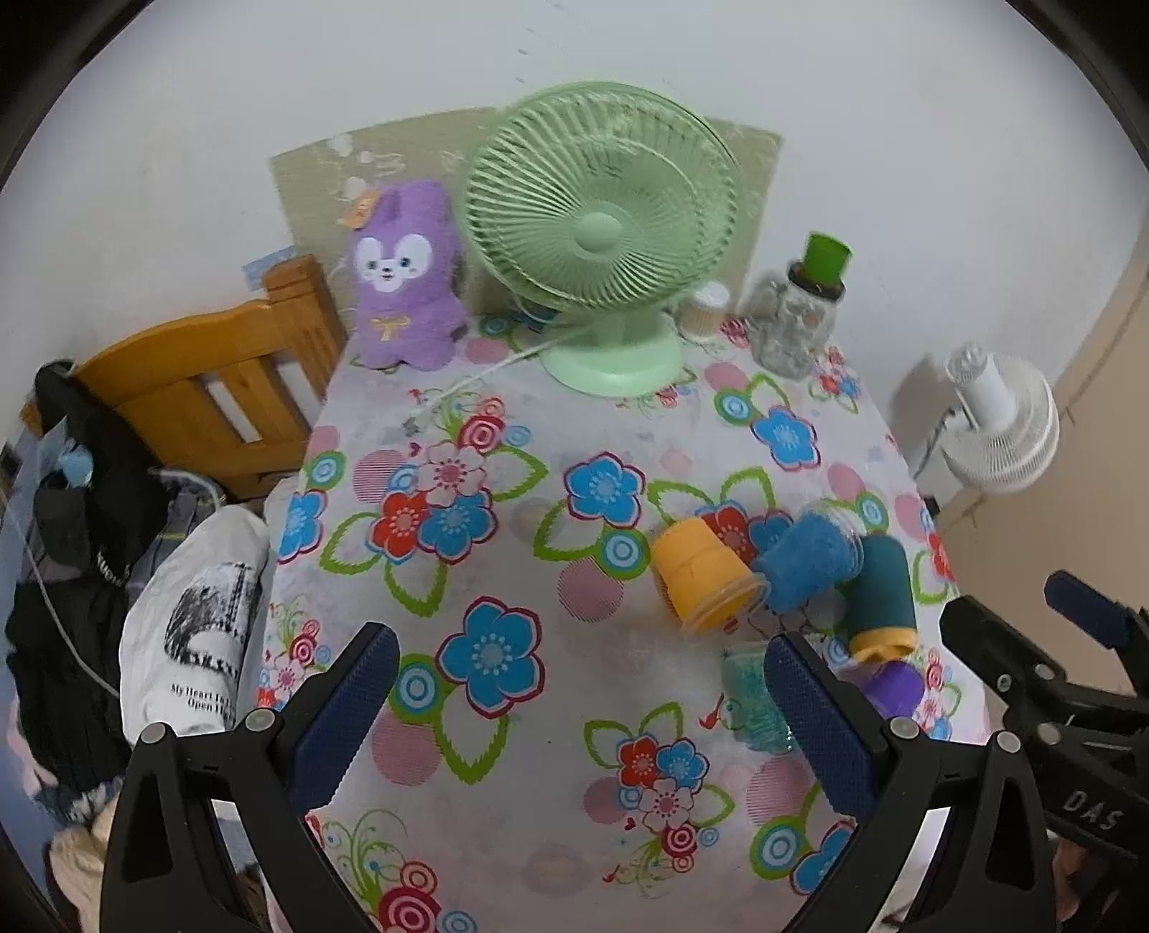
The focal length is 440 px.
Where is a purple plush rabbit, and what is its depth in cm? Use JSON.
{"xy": [404, 247], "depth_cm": 39.0}
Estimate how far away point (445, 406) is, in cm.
46.5
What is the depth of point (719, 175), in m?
0.238
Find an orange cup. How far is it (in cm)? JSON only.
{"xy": [708, 581], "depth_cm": 29.8}
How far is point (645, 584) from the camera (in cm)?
36.3
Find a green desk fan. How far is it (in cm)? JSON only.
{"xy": [604, 199], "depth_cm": 25.0}
